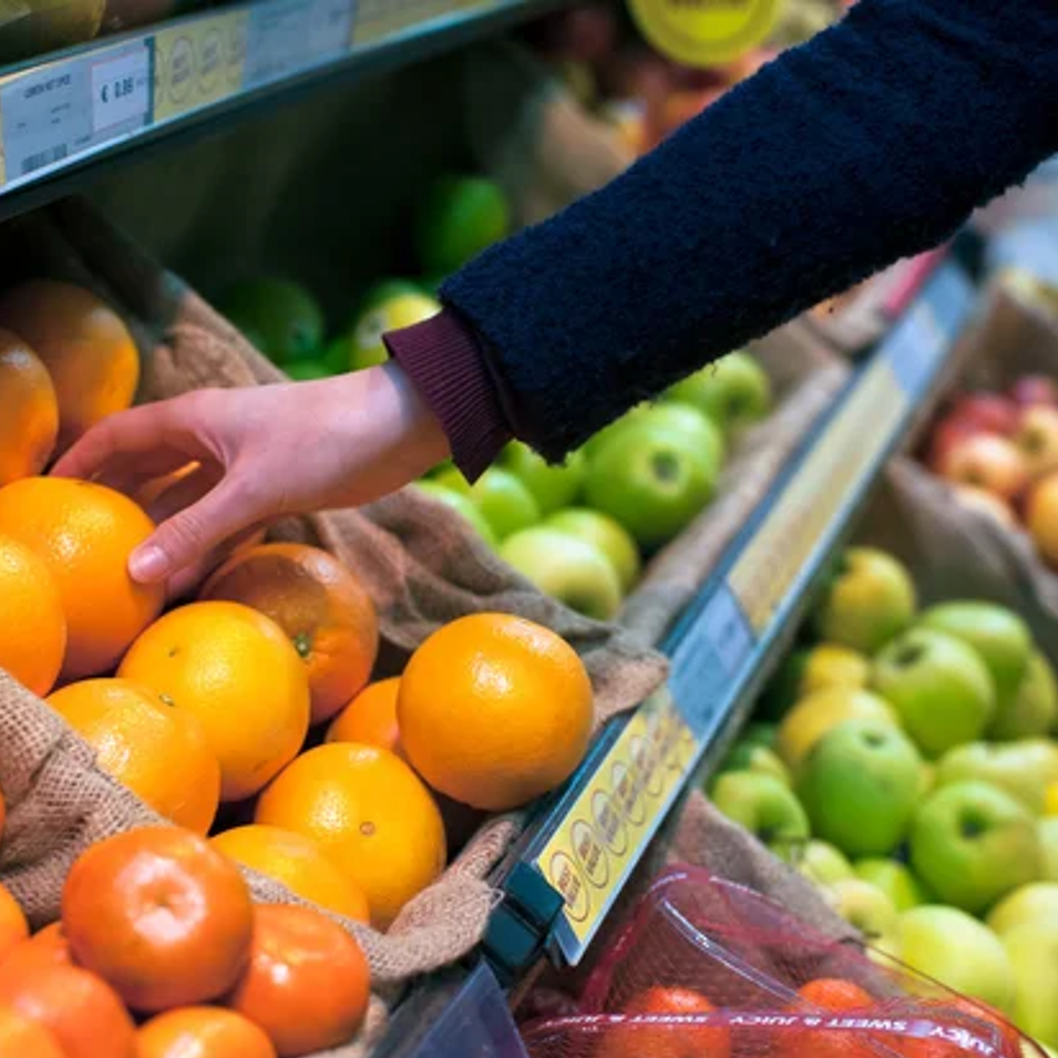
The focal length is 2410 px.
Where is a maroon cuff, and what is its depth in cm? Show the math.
Pixel: (455, 386)
Edges: (422, 322), (489, 466)
Apparent size = √((489 - 422)² + (466 - 322)²) = 159 px
Physical size ≈ 6.4 cm
Depth = focal length · physical size / apparent size = 2410 · 6.4 / 159 = 97.0 cm
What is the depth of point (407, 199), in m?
1.60
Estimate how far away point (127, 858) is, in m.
0.81
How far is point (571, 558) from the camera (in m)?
1.26
